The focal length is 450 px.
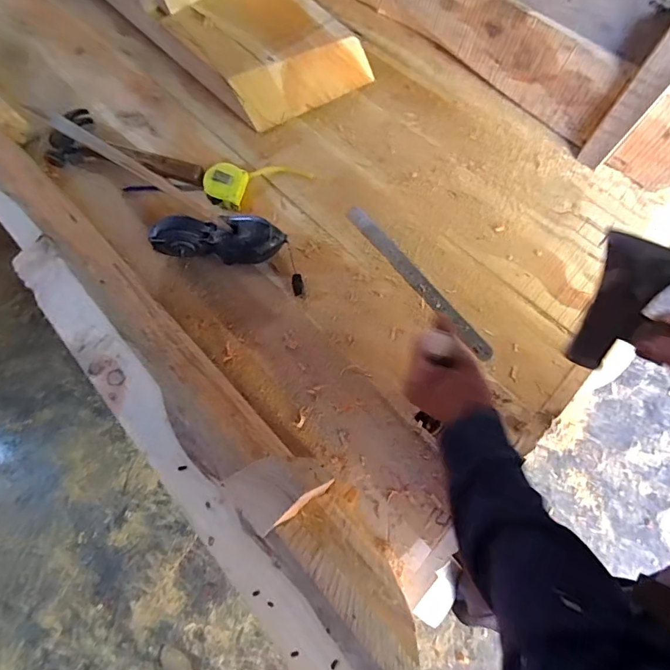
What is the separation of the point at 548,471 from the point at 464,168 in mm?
930

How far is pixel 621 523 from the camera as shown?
1240 mm

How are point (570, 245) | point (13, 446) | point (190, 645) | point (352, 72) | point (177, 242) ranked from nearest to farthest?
1. point (177, 242)
2. point (570, 245)
3. point (352, 72)
4. point (190, 645)
5. point (13, 446)

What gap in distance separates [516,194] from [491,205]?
0.055 metres

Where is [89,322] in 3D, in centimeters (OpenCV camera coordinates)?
(-24.8, -1.3, 45.5)

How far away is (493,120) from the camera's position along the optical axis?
33.46 inches

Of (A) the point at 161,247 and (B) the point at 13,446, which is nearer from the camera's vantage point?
(A) the point at 161,247

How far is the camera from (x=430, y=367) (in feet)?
1.566

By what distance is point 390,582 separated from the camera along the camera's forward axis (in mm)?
481

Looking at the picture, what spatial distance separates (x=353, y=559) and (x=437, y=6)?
0.937 meters

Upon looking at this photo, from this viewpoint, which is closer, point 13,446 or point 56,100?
point 56,100

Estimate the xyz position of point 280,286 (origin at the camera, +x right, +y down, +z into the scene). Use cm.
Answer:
(-8.6, -7.6, 70.4)

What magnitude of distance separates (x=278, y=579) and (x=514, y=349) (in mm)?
495

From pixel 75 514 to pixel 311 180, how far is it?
4.155 feet

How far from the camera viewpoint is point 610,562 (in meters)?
1.183

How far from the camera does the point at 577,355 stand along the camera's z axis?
483 millimetres

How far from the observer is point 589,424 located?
1.362 m

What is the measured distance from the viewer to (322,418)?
63.6 centimetres

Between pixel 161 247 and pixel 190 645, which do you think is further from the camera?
pixel 190 645

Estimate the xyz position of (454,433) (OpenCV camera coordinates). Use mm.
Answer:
(127, 105, 477)

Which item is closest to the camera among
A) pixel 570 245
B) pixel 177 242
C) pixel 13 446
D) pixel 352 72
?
pixel 177 242

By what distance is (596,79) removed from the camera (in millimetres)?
744

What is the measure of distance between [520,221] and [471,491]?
0.519 m
